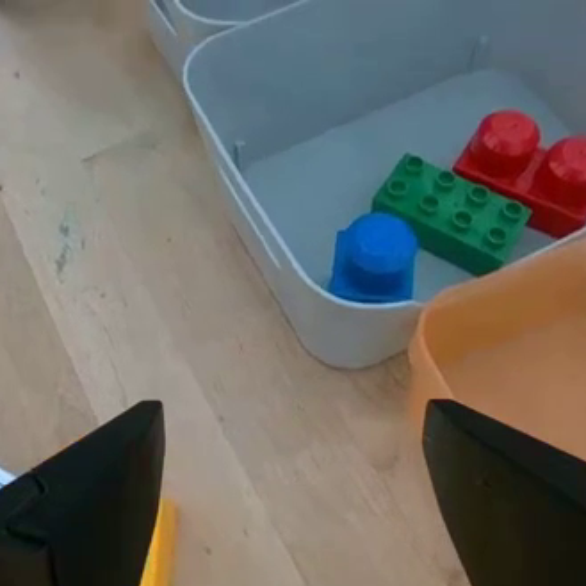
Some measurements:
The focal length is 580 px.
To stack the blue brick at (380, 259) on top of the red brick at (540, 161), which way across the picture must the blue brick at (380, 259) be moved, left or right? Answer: right
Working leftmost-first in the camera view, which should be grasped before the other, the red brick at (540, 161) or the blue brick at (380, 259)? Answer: the blue brick
